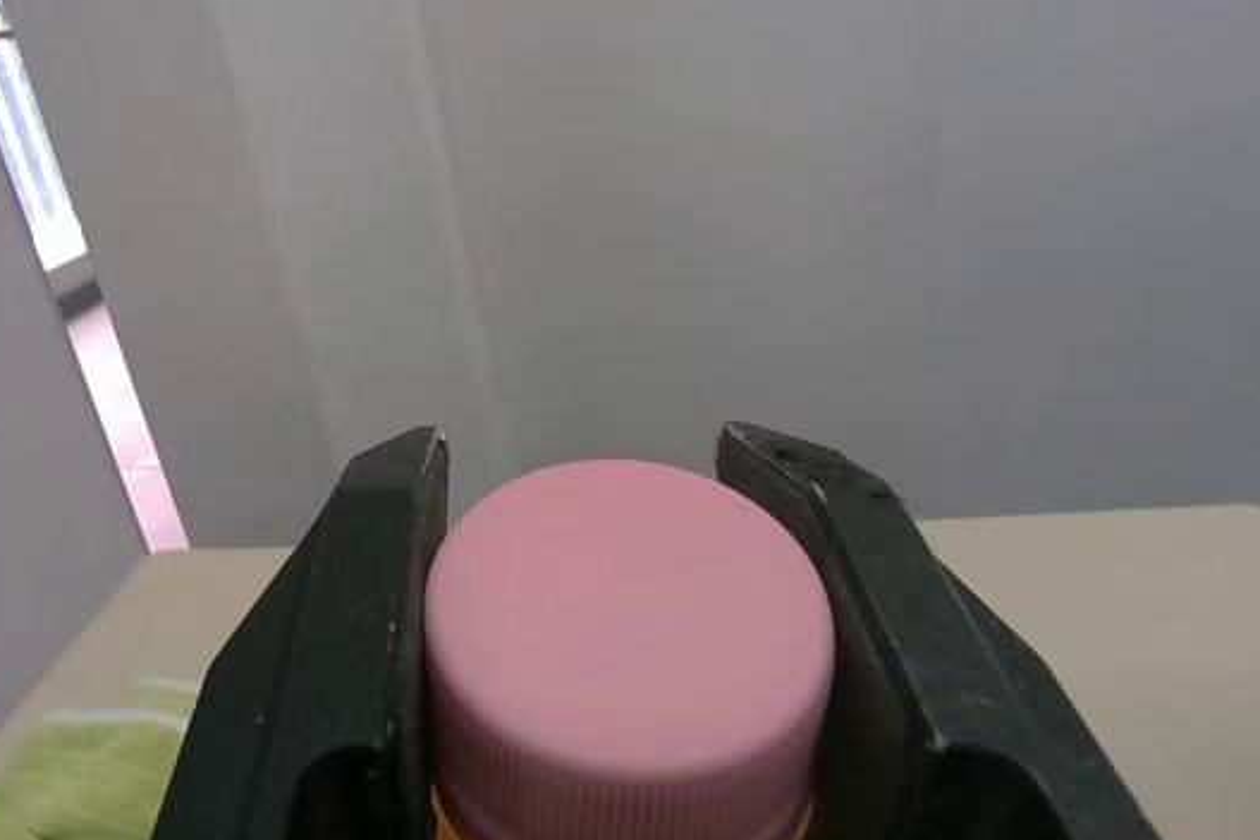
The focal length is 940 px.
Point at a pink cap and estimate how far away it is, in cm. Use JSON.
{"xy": [630, 618], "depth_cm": 6.9}
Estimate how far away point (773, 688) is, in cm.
6.3
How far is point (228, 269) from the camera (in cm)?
79.3
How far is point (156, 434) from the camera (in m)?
0.872
